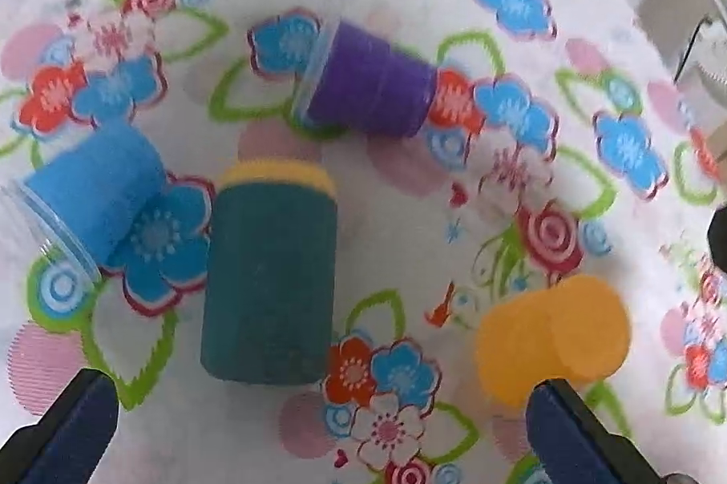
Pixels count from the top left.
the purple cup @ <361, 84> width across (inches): 3
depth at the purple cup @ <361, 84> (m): 0.29
